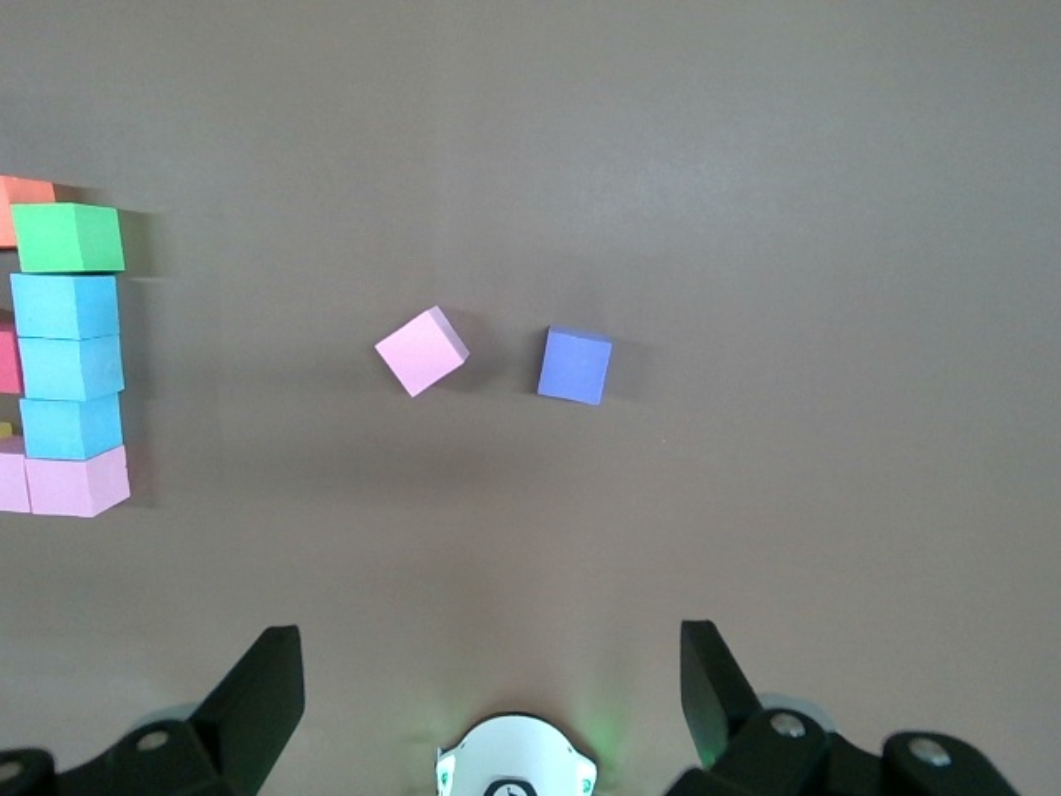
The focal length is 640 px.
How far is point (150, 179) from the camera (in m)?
0.63
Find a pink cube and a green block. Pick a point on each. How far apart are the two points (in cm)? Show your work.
Pink cube: at (12, 451), depth ≈ 63.9 cm
Green block: at (63, 236), depth ≈ 58.8 cm
Offset across the image ≈ 22.2 cm
Depth offset = 63.9 − 58.8 = 5.1 cm
Distance = √(offset across the image² + depth offset²) = √(22.2² + 5.1²) = 22.8 cm
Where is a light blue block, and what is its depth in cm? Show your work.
Pixel: (60, 430)
Edge pixels: (70, 402), (73, 460)
Size in the image = √((73 − 70)² + (460 − 402)²) = 58 px
Actual size ≈ 5.9 cm
Distance from the camera = focal length × actual size / size in the image = 640 × 5.9 / 58 = 65.1 cm
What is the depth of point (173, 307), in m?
0.66
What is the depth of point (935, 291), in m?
0.63
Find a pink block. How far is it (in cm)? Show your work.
Pixel: (425, 349)
Edge pixels: (406, 326), (441, 376)
Size in the image = √((441 − 406)² + (376 − 326)²) = 61 px
Actual size ≈ 5.6 cm
Distance from the camera = focal length × actual size / size in the image = 640 × 5.6 / 61 = 58.8 cm
